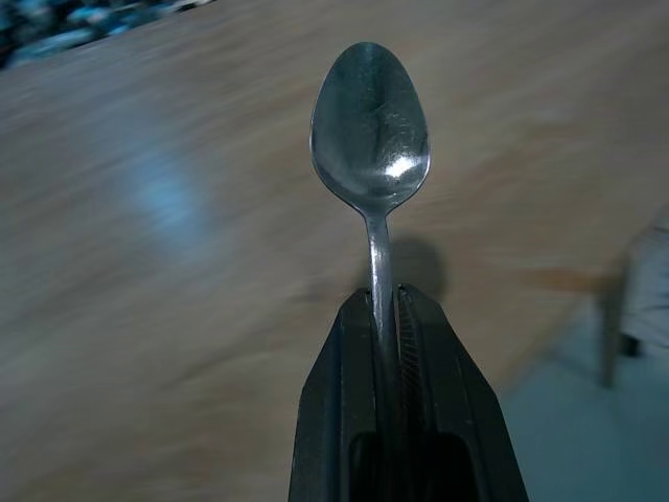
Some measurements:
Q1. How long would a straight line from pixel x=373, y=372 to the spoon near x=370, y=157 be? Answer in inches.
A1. approx 2.6 inches

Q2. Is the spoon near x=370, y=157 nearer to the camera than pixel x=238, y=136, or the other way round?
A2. Pretty sure it's the spoon near x=370, y=157.

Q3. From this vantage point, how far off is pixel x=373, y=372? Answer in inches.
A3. I'd estimate 3.0 inches.

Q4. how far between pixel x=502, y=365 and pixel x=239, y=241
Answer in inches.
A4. Best guess: 4.8 inches.

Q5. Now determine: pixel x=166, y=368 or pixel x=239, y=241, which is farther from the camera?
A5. Pixel x=239, y=241 is farther.

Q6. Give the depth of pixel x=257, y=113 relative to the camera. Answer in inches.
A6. The depth is 11.7 inches.

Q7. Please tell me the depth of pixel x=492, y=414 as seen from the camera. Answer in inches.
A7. 2.7 inches from the camera.

